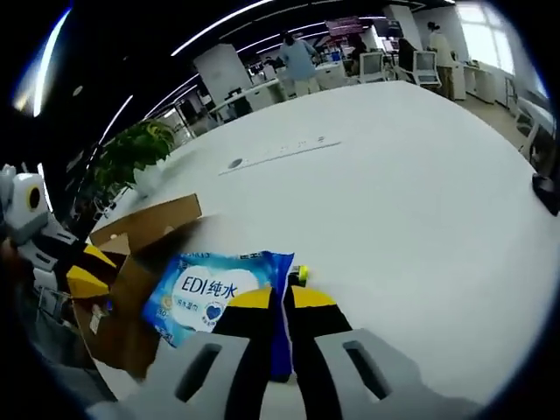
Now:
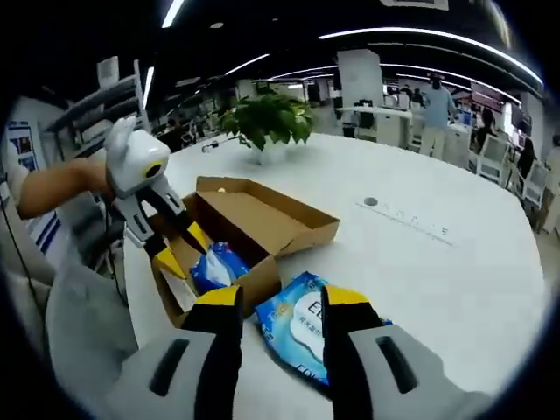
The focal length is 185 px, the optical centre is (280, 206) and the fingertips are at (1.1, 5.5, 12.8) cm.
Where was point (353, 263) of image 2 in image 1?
[227, 223]
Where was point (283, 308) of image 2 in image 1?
[168, 301]
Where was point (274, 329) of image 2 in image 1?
[168, 326]
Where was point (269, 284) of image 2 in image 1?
[142, 285]
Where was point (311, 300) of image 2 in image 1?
[183, 279]
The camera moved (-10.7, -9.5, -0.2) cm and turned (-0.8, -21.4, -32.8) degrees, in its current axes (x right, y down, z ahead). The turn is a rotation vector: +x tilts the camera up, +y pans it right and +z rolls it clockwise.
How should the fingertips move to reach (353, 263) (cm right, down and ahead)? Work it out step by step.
Match in image 1: (227, 223)
Lens distortion: too large to triangulate
Depth ≈ 29.4 cm
Right of the camera ≈ 12.7 cm
Down from the camera ≈ 9.9 cm
Offset = (right, down, depth) − fingertips = (12.7, 9.9, 29.4) − (1.1, 5.5, 12.8) = (11.6, 4.4, 16.6) cm
Is that point where the fingertips would close? no
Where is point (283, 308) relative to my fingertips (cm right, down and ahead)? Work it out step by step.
Match in image 1: (168, 301)
Lens distortion: too large to triangulate
Depth ≈ 21.2 cm
Right of the camera ≈ 0.3 cm
Down from the camera ≈ 13.1 cm
Offset = (right, down, depth) − fingertips = (0.3, 13.1, 21.2) − (1.1, 5.5, 12.8) = (-0.8, 7.6, 8.4) cm
Is that point where the fingertips would close? no
